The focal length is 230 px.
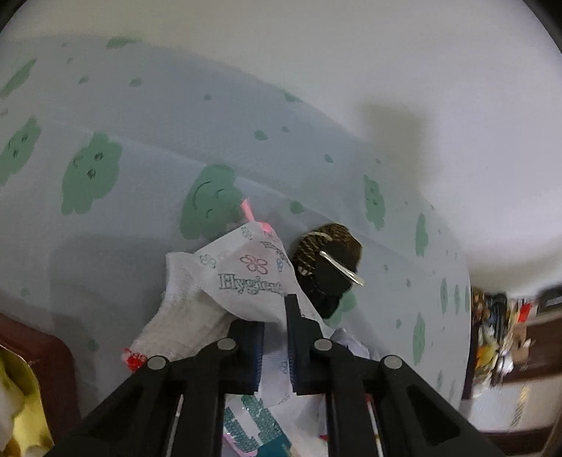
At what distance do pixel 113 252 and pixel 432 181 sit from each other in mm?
398

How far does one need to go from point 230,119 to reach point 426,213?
0.33m

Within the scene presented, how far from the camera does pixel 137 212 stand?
12.6 centimetres

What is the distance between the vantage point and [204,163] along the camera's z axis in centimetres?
16.0

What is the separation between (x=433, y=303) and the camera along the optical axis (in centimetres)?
28.2

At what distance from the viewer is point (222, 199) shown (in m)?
0.16

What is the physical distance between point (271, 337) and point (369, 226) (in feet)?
0.59

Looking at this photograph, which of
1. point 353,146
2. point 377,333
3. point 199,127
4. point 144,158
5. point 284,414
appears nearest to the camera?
point 284,414

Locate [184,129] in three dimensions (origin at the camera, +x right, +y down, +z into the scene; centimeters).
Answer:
(-7.6, -8.0, 15.7)

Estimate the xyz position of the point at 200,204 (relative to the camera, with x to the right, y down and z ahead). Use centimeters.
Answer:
(-5.5, -1.7, 15.0)

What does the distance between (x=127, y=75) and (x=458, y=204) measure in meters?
0.51

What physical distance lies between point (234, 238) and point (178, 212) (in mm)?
44

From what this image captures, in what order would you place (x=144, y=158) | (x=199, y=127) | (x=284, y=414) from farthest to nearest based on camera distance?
(x=199, y=127) → (x=144, y=158) → (x=284, y=414)

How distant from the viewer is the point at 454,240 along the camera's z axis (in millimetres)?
398

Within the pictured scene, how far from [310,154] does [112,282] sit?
202mm

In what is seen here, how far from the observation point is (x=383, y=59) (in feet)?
0.53

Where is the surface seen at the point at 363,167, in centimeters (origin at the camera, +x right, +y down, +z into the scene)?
(10.0, -7.5, 25.8)

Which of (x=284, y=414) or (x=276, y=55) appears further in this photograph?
(x=276, y=55)

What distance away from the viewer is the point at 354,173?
0.25m

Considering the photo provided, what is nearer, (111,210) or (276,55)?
(111,210)

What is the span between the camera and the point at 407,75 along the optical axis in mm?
168

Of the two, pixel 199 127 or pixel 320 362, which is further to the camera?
pixel 199 127

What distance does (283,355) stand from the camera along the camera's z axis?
0.10 m
